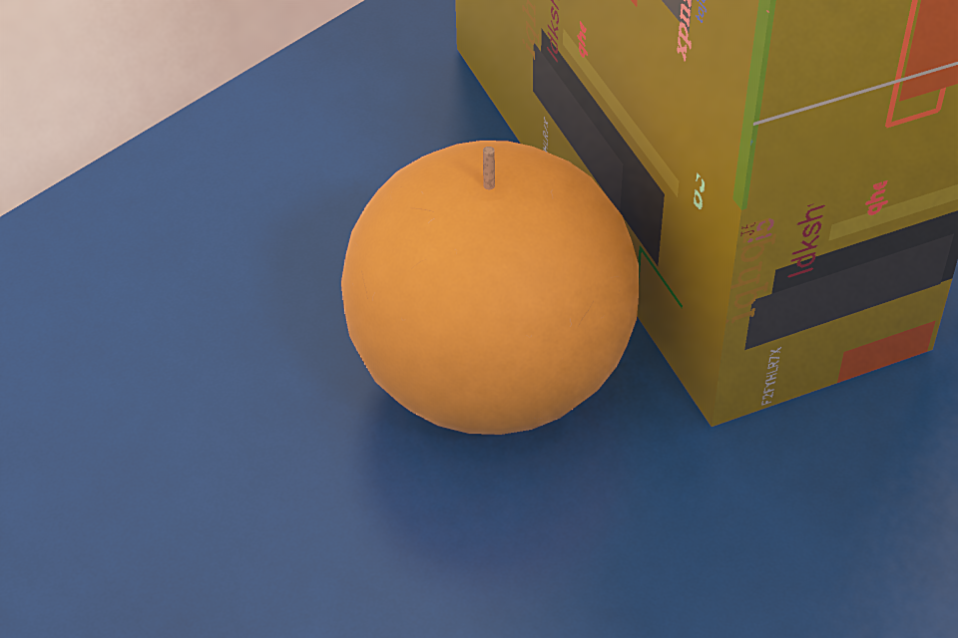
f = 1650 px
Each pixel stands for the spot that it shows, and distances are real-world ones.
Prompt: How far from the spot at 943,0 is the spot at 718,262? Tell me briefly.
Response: Approximately 7.3cm.

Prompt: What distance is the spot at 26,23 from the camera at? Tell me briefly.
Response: Its depth is about 57.5cm.

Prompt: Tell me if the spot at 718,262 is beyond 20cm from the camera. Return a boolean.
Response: True

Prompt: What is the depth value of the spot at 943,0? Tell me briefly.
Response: I'd estimate 31.9cm.

